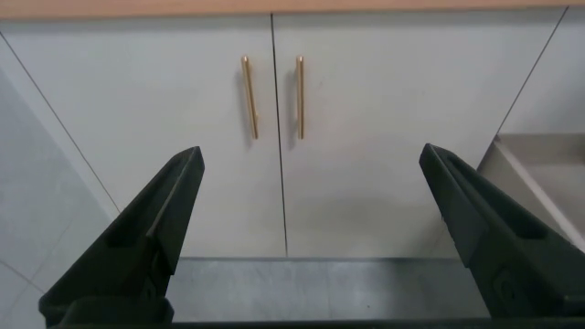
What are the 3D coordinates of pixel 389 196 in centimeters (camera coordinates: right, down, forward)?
(22.1, 6.6, 65.9)

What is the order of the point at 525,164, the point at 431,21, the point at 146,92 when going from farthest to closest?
the point at 525,164 > the point at 146,92 > the point at 431,21

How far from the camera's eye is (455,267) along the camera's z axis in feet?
2.917

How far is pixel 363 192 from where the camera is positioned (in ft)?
2.119

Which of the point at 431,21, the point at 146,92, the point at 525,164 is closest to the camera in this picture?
the point at 431,21

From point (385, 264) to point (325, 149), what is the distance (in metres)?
0.525

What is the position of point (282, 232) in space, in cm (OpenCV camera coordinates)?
(-1.8, 16.4, 74.8)

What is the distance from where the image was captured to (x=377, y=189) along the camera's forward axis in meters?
0.641

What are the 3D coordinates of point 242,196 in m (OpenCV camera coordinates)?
(-0.104, 0.065, 0.656)

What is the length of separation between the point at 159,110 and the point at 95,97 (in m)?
0.102

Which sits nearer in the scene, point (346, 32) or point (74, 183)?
point (346, 32)

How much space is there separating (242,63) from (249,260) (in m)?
0.650

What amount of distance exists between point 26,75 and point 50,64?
0.050 m

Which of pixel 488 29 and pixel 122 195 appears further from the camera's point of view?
pixel 122 195

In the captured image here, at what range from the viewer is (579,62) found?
0.444m

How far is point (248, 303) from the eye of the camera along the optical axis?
831 mm

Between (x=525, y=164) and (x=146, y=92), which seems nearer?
(x=146, y=92)

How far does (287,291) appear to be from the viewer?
0.851 m

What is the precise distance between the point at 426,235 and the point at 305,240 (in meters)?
0.315

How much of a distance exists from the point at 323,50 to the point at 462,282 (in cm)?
80.4

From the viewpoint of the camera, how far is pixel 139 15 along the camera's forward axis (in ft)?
1.287

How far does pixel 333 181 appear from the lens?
62.2 centimetres

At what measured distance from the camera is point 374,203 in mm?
674
